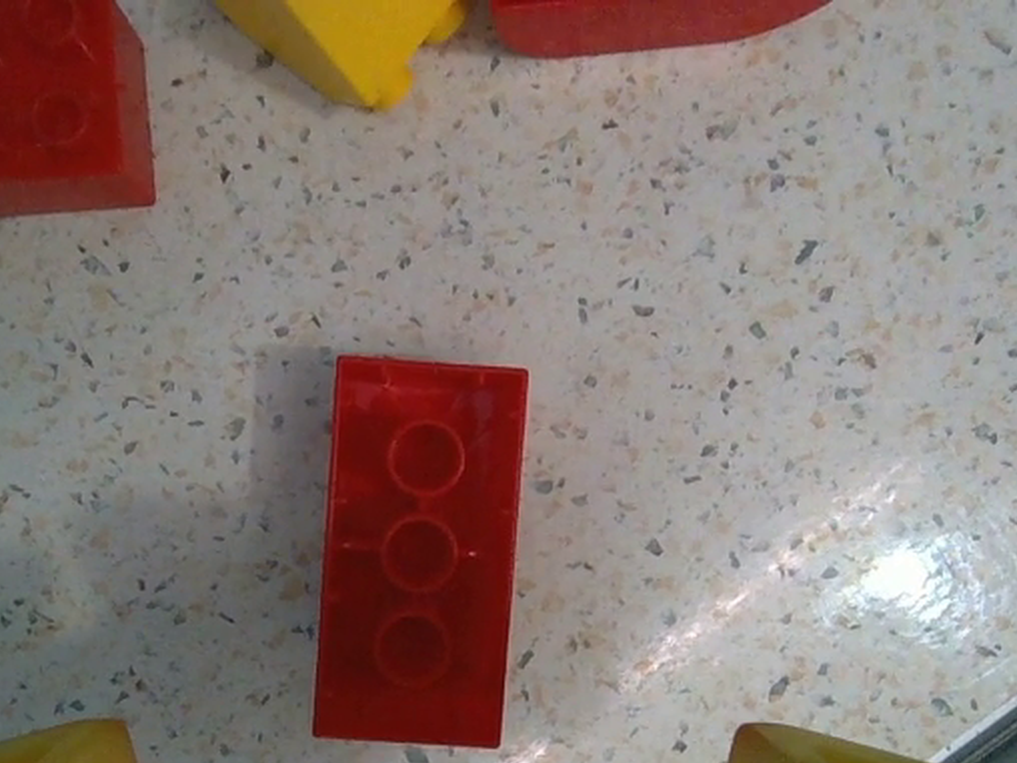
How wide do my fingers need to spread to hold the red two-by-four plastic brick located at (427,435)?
31 mm

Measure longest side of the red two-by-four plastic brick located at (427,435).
63 mm

